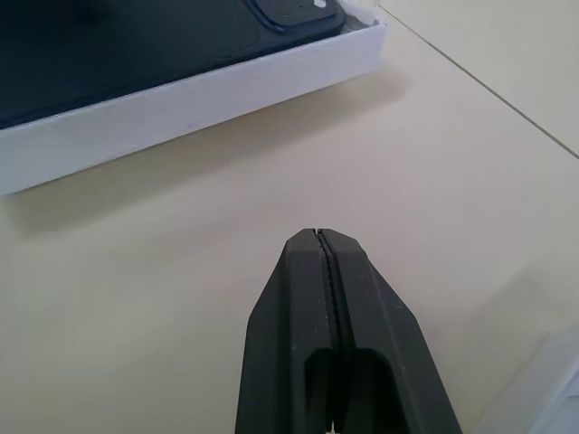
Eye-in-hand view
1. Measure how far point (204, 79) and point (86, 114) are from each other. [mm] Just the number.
41
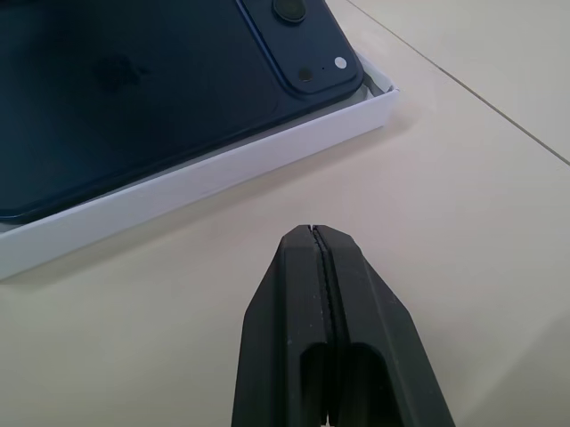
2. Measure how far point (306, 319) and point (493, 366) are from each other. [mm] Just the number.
94
